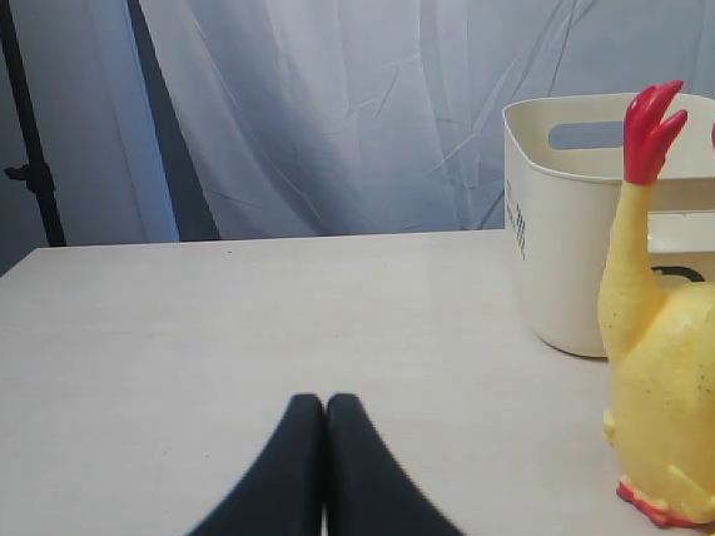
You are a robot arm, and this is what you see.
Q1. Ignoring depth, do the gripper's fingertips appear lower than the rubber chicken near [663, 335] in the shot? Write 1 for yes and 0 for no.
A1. 1

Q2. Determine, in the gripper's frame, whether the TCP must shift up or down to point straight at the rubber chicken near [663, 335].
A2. down

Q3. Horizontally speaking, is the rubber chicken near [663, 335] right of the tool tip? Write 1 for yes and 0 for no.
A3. 1

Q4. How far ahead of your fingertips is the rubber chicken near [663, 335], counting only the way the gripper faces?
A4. 16.0 cm

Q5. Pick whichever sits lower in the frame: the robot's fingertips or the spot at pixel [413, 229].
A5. the robot's fingertips

